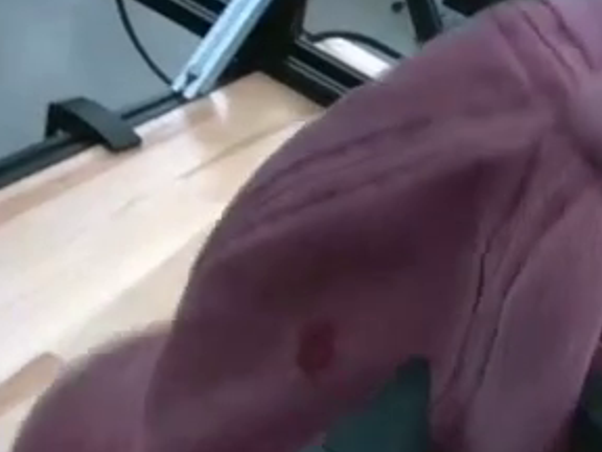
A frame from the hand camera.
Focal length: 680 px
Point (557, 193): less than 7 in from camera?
yes
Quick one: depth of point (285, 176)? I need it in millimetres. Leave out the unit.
113
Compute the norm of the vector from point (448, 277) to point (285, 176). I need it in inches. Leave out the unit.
1.3
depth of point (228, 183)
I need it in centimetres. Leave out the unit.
50.1
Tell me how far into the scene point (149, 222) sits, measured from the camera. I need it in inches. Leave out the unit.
17.3
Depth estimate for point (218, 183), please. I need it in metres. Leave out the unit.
0.497
